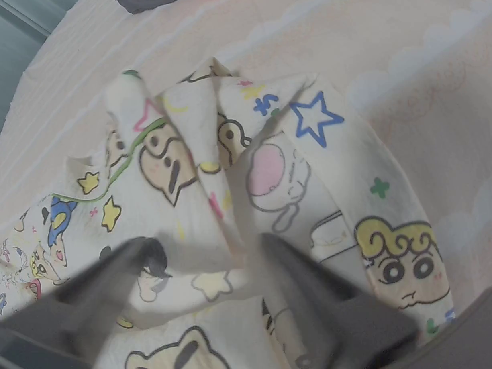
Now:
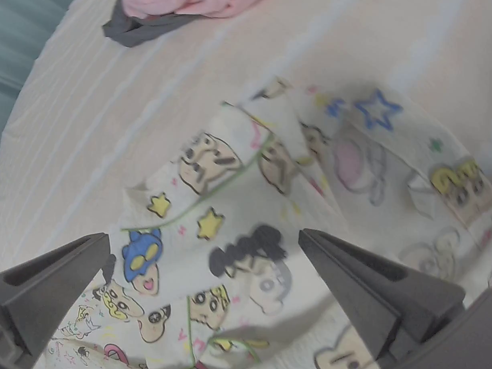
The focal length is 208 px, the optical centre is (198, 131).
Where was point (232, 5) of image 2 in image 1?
out of view
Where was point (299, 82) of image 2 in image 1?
[244, 71]
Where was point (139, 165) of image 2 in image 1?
[97, 123]
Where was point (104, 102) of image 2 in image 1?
[96, 61]
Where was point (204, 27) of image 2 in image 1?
[192, 4]
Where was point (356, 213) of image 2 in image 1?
[251, 232]
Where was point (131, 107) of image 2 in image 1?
[111, 69]
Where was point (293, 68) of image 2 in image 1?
[247, 56]
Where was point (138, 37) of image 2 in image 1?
[138, 6]
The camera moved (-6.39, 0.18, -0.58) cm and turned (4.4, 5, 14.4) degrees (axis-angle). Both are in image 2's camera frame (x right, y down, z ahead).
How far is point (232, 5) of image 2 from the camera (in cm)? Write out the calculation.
In image 1: out of view, so can't triangulate
Estimated depth ≈ 18.3 cm
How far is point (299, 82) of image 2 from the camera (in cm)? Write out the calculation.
In image 1: (244, 71)
Lens distortion: too large to triangulate
Estimated depth ≈ 14.3 cm
